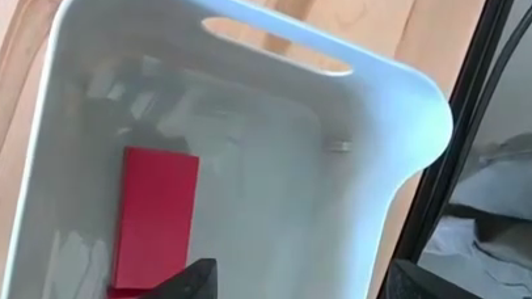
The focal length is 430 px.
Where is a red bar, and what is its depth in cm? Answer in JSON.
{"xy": [156, 214], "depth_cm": 18.7}
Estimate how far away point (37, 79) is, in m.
0.178
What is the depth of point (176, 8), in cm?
13.2
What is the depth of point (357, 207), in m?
0.213
